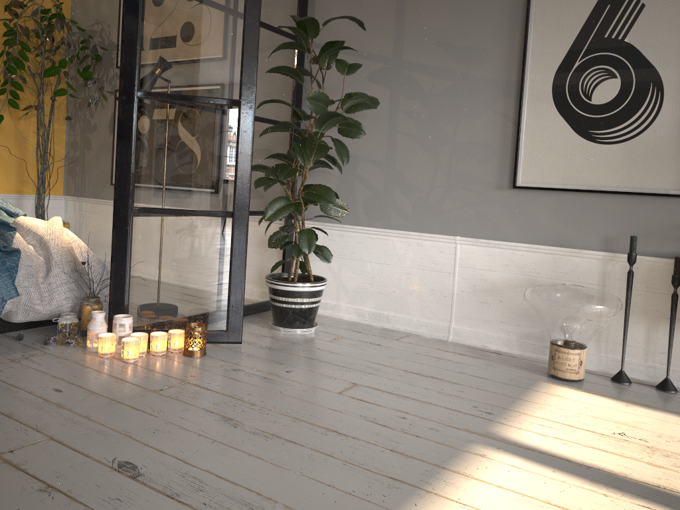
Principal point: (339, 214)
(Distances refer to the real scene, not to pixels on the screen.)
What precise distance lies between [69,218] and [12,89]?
120cm

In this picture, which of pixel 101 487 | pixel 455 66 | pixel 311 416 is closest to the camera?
pixel 101 487

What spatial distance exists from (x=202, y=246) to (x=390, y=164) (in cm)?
128

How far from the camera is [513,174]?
10.4 ft

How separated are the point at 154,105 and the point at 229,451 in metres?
1.71

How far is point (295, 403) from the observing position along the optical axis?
7.32 ft

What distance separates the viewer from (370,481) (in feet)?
5.49

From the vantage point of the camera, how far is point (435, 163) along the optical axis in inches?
135

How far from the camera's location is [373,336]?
3.34m

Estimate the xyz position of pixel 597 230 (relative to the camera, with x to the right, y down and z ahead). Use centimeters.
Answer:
(129, 8, 294)

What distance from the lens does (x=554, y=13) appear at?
3.03 metres

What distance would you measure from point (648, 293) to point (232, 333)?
6.68 ft

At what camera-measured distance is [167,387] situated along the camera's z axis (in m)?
2.32

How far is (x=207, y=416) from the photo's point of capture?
81.1 inches

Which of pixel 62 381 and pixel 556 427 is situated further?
pixel 62 381

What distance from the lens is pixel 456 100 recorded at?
11.0 ft

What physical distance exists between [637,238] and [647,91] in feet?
2.31

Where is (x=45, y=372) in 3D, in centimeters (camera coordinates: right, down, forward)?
(-120, 64, 240)

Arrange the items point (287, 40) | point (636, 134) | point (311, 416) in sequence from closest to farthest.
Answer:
point (311, 416) → point (636, 134) → point (287, 40)

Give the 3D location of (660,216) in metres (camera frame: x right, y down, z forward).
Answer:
(1.52, 0.01, 2.79)

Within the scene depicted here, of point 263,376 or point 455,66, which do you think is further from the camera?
point 455,66

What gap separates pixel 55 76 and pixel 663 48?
4.79 meters
